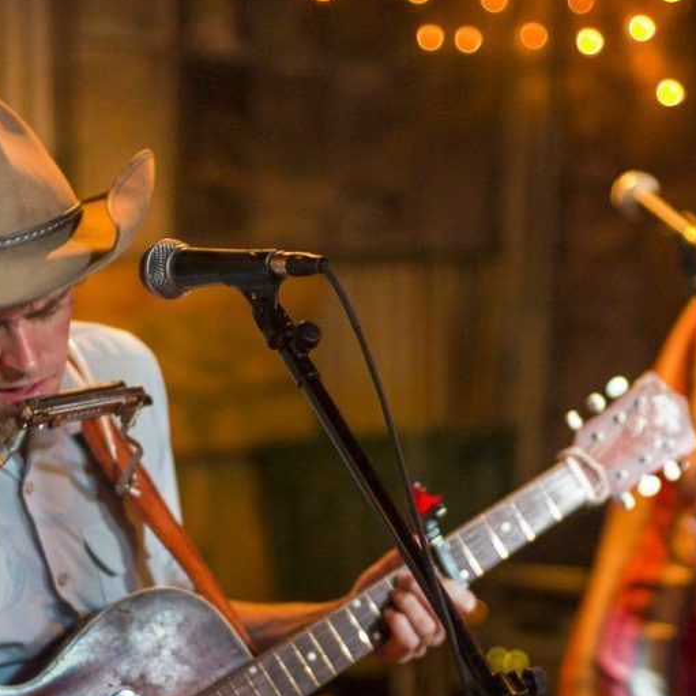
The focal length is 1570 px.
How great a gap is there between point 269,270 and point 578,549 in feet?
13.2

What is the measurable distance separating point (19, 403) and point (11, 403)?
0.04ft

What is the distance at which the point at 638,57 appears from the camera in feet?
19.1

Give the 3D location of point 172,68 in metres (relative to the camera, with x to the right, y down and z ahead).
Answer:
(-0.53, -0.84, 4.81)

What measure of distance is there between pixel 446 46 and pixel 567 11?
538 mm

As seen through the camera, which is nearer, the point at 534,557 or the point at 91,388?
the point at 91,388

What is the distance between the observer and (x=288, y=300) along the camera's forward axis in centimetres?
508

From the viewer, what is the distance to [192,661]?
2.56 meters

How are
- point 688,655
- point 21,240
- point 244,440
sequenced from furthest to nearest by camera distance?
point 244,440 → point 688,655 → point 21,240

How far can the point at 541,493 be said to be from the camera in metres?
2.75

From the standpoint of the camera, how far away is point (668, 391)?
2.85m

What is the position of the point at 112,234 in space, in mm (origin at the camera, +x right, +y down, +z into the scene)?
(-379, -181, 2552)

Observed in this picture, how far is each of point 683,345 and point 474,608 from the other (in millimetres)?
1069

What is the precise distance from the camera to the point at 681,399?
2848mm

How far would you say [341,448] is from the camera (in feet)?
6.77

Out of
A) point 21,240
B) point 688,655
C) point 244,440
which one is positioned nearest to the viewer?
point 21,240

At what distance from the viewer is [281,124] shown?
523 centimetres

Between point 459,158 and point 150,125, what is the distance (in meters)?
1.44

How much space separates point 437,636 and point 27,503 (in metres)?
0.72

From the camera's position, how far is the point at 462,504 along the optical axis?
5725 millimetres

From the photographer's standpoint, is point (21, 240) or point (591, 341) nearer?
point (21, 240)

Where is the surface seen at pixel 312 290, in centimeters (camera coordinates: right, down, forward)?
(-12, -19, 520)

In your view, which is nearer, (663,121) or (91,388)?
(91,388)
